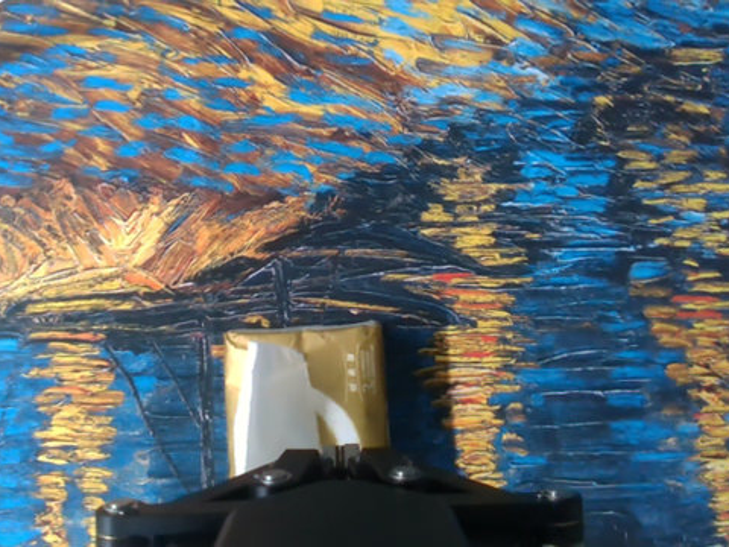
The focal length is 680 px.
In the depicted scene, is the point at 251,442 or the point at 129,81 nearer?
the point at 251,442

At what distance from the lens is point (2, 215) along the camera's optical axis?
0.420 meters

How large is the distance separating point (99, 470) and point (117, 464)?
0.038 ft

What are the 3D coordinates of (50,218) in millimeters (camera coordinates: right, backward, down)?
(-192, -418, -34)

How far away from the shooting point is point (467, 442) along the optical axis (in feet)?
1.299

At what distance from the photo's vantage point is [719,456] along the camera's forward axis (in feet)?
1.276

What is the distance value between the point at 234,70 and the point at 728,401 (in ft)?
1.134

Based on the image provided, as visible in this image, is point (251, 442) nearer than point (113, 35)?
Yes

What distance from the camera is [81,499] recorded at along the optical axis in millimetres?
405

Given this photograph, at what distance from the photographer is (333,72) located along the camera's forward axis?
0.415 m

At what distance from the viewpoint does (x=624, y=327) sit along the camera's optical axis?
1.299 ft

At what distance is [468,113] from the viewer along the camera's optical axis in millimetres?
409

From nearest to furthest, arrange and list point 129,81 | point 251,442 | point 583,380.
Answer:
point 251,442
point 583,380
point 129,81

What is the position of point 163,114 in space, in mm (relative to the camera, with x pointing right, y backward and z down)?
(-123, -419, -97)

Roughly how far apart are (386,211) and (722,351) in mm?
206

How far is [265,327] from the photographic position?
0.407 metres

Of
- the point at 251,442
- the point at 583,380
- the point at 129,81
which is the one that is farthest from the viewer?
the point at 129,81

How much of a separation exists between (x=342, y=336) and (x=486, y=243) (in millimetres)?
109

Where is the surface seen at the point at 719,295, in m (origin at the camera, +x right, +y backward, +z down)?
(0.201, -0.395, 0.012)

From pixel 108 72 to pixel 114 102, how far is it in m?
0.020

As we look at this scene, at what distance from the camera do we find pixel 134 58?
1.385 ft

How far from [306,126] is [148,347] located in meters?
0.163
